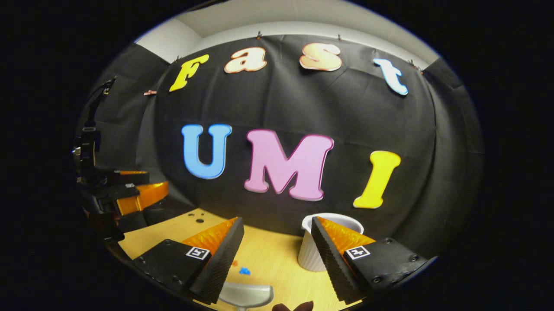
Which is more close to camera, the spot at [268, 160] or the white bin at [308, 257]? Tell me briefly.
The white bin at [308, 257], I think.
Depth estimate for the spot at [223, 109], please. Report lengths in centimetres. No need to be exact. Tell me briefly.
Roughly 56 cm.
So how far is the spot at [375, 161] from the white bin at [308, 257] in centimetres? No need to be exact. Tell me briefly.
Around 47 cm.
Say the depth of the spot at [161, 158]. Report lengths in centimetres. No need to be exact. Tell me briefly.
Roughly 76 cm from the viewpoint.
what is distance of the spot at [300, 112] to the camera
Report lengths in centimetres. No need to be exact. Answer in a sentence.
It's about 49 cm away.
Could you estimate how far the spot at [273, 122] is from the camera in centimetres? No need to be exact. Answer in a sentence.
Its depth is about 53 cm.
